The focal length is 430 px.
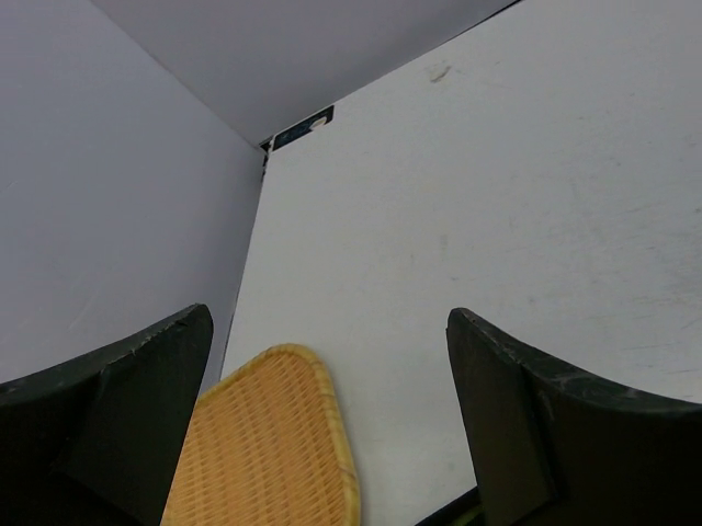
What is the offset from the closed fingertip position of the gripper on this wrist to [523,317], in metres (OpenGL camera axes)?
(0.132, -0.018, -0.151)

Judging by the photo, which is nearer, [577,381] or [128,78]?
[577,381]

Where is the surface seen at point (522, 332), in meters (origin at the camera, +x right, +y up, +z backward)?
(0.124, -0.045, -0.296)

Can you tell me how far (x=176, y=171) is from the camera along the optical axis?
551 mm

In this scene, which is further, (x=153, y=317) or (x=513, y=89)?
(x=153, y=317)

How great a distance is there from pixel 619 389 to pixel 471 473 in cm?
22.7

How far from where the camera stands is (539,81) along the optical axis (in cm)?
39.5

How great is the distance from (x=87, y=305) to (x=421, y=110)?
0.40m

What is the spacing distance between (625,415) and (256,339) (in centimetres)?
42.7

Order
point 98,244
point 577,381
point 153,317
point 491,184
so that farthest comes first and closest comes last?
point 153,317 > point 98,244 > point 491,184 > point 577,381

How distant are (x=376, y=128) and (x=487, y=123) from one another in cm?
14.3

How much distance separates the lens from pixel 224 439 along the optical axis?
1.266ft

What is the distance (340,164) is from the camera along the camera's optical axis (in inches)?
20.34

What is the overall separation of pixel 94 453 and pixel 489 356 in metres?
0.09

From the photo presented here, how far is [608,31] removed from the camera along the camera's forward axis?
0.38 meters

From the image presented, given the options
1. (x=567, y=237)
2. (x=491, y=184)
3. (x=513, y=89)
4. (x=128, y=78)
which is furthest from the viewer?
(x=128, y=78)

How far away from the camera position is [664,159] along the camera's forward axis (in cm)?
29.4

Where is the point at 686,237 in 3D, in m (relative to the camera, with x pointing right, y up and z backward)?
(0.213, 0.019, -0.264)

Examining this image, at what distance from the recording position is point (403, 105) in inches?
19.67

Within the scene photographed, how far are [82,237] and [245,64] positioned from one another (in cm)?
31.5

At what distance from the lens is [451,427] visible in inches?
11.57

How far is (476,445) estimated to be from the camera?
116mm

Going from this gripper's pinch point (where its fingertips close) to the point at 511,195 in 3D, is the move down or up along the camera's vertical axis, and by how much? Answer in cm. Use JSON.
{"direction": "up", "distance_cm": 7.6}

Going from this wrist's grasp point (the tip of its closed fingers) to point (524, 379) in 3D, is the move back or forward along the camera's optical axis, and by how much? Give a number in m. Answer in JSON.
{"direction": "back", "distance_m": 0.065}

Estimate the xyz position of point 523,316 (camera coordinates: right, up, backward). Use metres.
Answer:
(0.127, -0.034, -0.301)

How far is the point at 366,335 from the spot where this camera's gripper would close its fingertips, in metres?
0.23

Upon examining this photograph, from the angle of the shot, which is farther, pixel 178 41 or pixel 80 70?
pixel 178 41
